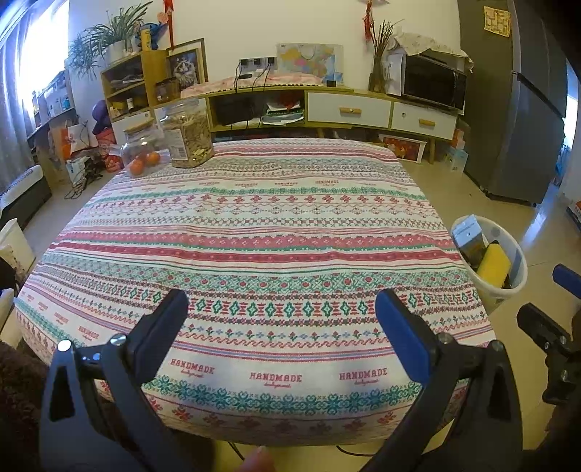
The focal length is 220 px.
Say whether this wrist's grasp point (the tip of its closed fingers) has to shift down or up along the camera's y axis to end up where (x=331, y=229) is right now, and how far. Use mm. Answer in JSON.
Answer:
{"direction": "up", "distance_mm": 33}

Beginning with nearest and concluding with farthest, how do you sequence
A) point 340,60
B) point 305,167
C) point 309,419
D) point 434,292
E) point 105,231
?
point 309,419, point 434,292, point 105,231, point 305,167, point 340,60

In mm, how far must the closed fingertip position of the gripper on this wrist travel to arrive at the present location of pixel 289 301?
83

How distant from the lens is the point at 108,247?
266 mm

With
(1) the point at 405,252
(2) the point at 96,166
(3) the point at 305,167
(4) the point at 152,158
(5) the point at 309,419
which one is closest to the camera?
(5) the point at 309,419

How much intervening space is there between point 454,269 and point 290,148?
42.1 centimetres

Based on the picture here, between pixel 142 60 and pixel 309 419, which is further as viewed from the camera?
pixel 142 60

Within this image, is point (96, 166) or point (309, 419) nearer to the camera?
point (309, 419)

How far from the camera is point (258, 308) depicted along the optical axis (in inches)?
7.94

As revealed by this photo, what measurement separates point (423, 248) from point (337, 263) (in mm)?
123

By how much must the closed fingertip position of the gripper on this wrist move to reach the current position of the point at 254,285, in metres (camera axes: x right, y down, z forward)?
(-0.027, 0.024, 0.093)

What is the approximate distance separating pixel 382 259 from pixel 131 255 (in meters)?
0.322

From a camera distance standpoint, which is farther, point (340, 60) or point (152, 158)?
point (340, 60)

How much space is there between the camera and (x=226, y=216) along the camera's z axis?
0.315 meters

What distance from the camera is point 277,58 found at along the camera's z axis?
1084mm

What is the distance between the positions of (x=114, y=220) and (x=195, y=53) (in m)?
1.340

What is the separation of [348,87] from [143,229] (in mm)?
1298

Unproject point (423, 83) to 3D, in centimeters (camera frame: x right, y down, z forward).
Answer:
(75.7, -76.9, 82.1)

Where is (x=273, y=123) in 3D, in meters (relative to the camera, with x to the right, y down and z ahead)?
(-0.037, -0.549, 1.084)

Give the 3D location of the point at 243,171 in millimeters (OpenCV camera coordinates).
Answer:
(-74, -111, 423)

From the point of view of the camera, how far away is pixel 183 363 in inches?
5.99

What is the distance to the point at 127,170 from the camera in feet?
1.474

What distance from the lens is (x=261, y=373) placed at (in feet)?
0.491

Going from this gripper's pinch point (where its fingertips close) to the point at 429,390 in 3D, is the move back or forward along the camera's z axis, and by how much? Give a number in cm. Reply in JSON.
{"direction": "back", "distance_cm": 9.0}

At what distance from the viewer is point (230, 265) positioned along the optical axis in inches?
9.60

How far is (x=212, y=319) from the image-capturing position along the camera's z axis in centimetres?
19.2

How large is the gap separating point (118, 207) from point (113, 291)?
223mm
